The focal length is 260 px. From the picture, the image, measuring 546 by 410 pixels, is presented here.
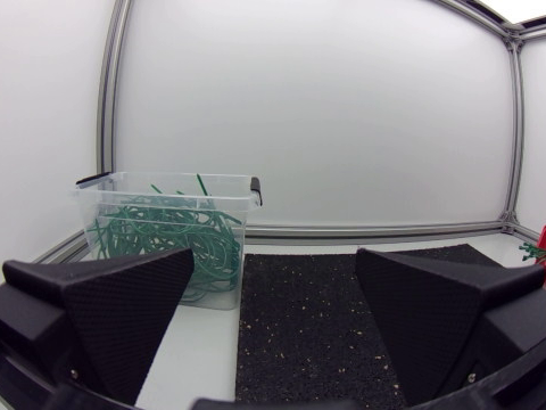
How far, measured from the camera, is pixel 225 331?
31.0 cm

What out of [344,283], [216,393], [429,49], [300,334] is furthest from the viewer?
[429,49]

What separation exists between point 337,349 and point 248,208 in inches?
7.97

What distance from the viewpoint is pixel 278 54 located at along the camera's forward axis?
54.1 centimetres

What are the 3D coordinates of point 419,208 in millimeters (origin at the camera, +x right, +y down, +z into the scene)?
(429, 18, 673)

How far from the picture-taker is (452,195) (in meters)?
0.672

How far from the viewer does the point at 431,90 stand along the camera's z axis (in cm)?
58.2

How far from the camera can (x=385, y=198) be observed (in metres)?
0.657

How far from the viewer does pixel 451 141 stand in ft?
2.056

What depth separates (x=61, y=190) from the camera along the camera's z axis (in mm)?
403

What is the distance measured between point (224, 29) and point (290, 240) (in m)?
0.547

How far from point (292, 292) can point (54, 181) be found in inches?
19.65

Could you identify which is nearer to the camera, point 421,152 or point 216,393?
point 216,393

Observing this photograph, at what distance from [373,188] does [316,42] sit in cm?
40.4

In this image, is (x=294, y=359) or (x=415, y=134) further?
(x=415, y=134)

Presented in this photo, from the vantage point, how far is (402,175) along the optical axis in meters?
0.643

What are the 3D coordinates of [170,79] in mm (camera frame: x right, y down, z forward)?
(-253, -302, 539)

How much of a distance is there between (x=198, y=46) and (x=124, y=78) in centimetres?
21.1

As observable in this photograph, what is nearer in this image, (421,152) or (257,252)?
(257,252)

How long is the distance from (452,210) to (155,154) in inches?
34.87

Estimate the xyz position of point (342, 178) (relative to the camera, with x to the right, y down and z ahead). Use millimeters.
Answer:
(177, -66, 633)

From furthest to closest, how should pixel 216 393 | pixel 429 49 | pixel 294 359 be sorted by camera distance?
pixel 429 49 → pixel 294 359 → pixel 216 393

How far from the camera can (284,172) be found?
0.620 m
